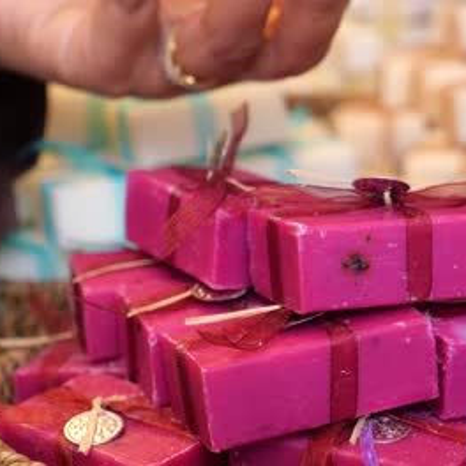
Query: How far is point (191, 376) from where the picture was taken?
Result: about 50.0cm
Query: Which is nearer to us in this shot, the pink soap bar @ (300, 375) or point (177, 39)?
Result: the pink soap bar @ (300, 375)
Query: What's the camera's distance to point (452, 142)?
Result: about 89.2cm
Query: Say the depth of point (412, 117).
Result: about 96.1cm
